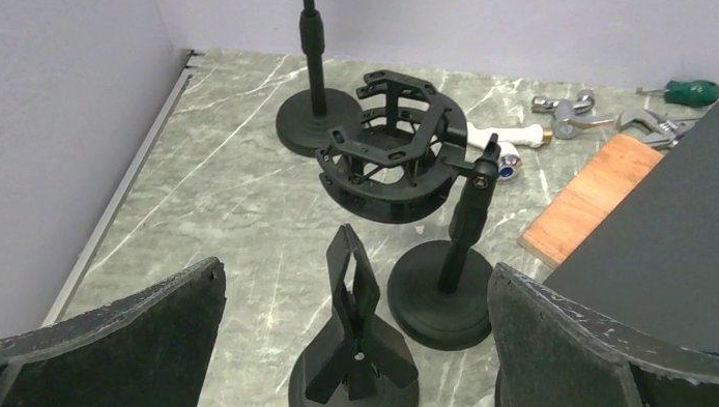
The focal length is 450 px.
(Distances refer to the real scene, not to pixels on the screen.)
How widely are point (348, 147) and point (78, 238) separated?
1.252ft

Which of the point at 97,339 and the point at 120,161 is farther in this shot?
the point at 120,161

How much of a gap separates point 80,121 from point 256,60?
0.25m

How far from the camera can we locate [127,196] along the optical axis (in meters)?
0.50

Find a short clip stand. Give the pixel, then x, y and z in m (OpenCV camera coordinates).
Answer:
(353, 379), at (-0.002, 0.080, 0.202)

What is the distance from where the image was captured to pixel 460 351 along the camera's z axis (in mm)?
397

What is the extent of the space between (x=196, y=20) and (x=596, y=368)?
682 millimetres

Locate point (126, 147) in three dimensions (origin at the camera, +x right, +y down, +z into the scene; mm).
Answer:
(-288, -69, 564)

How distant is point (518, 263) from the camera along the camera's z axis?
44.9cm

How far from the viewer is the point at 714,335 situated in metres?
0.22

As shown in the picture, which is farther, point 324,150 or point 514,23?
point 514,23

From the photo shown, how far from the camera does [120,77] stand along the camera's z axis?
1.792 feet

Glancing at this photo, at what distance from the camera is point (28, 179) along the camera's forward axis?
0.42 m

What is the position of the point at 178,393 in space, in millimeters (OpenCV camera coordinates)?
(-46, 48, 113)

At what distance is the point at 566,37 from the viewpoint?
1.863ft

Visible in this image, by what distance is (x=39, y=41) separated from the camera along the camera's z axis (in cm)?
42.4

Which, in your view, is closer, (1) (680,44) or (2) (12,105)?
(2) (12,105)

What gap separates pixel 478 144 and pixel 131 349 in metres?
0.48
